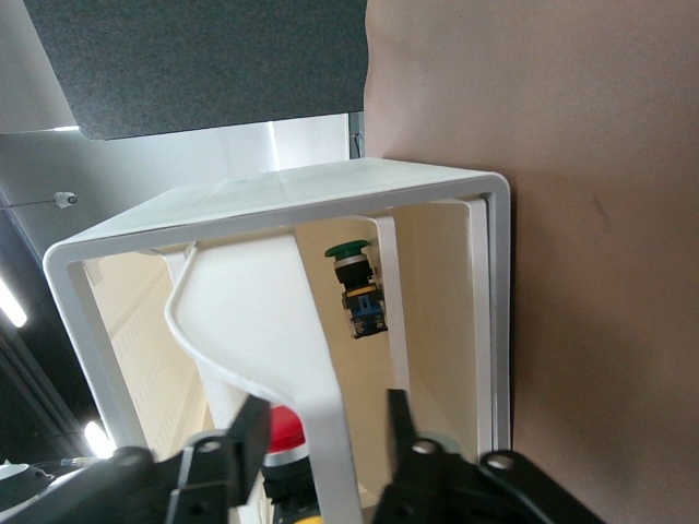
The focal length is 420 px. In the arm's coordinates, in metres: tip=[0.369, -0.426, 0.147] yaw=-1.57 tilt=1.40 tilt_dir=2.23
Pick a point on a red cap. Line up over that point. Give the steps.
Red cap: at (287, 430)
Going straight down, the gripper lands at: (661, 350)
Gap right in the image ~ -0.009 m
Gap up in the image ~ -0.014 m
Image right, in the arm's axes = (cos(yaw), sin(yaw)) = (cos(-1.57), sin(-1.57)) = (0.001, -1.000)
Image up, in the arm's axes = (-sin(yaw), cos(yaw)) = (1.000, 0.001)
Move = gap right * image right + gap up * image up = -0.009 * (0.001, -1.000) + (-0.014) * (1.000, 0.001) = (-0.014, 0.009) m
Goal = tip + move = (0.369, -0.426) + (-0.014, 0.009) = (0.355, -0.417) m
Length of the move = sqrt((-0.014)**2 + 0.009**2) = 0.017 m
Lined up before the move (within 0.02 m)? 0.017 < 0.02, so yes
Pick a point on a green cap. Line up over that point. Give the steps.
Green cap: at (345, 250)
Going straight down, the gripper lands at: (661, 350)
Gap right in the image ~ -0.179 m
Gap up in the image ~ -0.066 m, ignoring height (the point only appears above the landing spot because of the viewpoint)
Image right, in the arm's axes = (cos(yaw), sin(yaw)) = (cos(-1.57), sin(-1.57)) = (0.001, -1.000)
Image up, in the arm's axes = (-sin(yaw), cos(yaw)) = (1.000, 0.001)
Move = gap right * image right + gap up * image up = -0.179 * (0.001, -1.000) + (-0.066) * (1.000, 0.001) = (-0.066, 0.179) m
Goal = tip + move = (0.369, -0.426) + (-0.066, 0.179) = (0.303, -0.247) m
Length of the move = sqrt((-0.066)**2 + 0.179**2) = 0.191 m
Lined up before the move (within 0.02 m)? 0.191 >= 0.02, so no
